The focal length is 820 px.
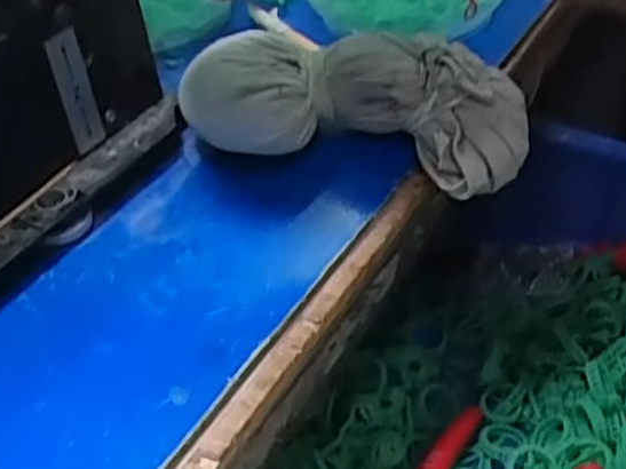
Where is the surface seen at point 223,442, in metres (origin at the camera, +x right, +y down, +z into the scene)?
(-0.028, 0.064, 0.254)

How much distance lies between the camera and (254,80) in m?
0.316

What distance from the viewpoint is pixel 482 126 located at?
31.7 cm

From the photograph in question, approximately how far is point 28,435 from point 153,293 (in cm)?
6.3

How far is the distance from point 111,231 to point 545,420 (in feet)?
0.754

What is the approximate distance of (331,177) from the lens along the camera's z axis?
34.2 cm

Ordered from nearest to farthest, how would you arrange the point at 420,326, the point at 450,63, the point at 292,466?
1. the point at 450,63
2. the point at 292,466
3. the point at 420,326

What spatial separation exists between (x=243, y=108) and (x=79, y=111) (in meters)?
0.064

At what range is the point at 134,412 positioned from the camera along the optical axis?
0.261m

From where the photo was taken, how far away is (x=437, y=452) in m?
0.383

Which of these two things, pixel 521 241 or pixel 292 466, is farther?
pixel 521 241

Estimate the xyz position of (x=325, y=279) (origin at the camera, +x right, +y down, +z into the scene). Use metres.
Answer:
(0.005, 0.016, 0.295)

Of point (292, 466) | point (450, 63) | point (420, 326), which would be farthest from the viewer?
point (420, 326)

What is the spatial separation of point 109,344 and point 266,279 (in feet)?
0.197

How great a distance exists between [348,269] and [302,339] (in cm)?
3.5

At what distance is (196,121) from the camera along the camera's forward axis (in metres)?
0.330

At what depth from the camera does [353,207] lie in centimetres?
33.7

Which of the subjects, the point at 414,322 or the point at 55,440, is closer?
the point at 55,440

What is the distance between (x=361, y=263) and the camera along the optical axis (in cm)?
30.3

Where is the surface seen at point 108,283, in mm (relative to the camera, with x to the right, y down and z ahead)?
(-75, 18, 303)

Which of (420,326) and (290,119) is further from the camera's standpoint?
(420,326)

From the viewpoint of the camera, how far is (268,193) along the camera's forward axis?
13.02 inches

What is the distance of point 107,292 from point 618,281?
0.921 ft
